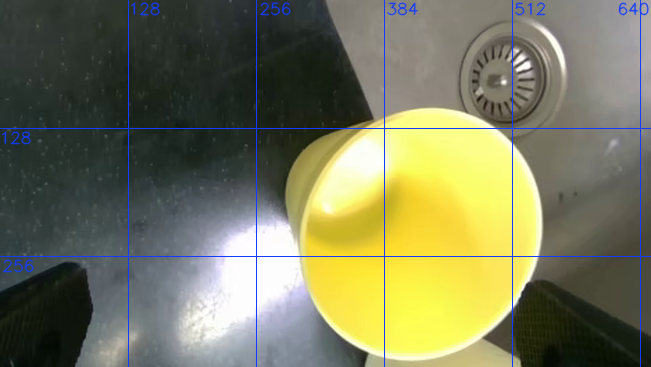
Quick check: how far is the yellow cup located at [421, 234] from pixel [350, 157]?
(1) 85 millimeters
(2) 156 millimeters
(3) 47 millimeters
3
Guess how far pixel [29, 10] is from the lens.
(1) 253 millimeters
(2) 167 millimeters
2
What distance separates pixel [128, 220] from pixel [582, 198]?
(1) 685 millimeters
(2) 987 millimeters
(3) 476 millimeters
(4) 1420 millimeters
3
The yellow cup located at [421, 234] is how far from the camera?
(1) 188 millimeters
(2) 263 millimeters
1
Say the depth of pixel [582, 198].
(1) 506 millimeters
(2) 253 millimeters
1
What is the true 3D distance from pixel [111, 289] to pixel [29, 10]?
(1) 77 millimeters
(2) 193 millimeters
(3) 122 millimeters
3
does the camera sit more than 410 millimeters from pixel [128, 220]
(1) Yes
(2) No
2
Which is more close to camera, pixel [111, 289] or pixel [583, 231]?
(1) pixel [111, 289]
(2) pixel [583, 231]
1
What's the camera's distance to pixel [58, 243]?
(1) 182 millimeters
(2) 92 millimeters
1
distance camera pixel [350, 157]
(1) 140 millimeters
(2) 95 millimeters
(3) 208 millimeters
3
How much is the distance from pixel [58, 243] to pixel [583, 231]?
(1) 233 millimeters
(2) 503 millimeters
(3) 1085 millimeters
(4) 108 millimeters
2
